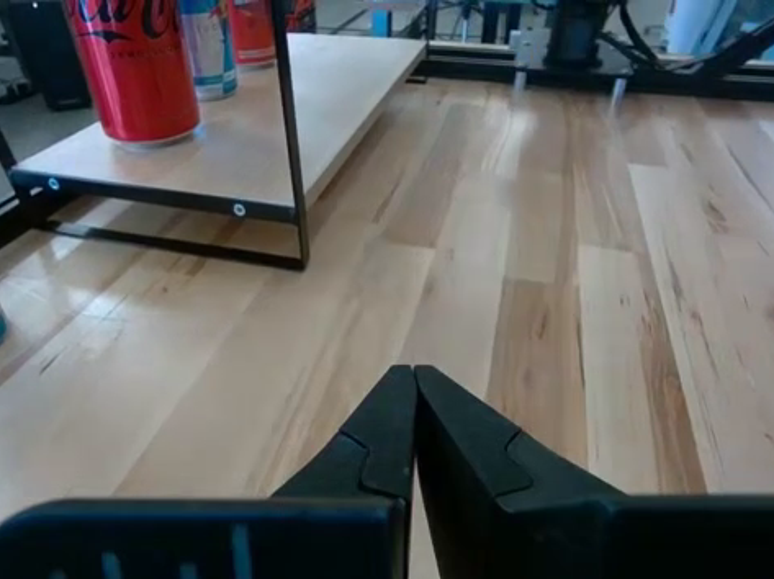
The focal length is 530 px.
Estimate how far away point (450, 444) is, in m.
0.074
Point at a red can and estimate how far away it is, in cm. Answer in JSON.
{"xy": [125, 30], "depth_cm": 30.9}
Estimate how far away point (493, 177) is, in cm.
42.4
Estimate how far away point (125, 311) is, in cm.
29.4
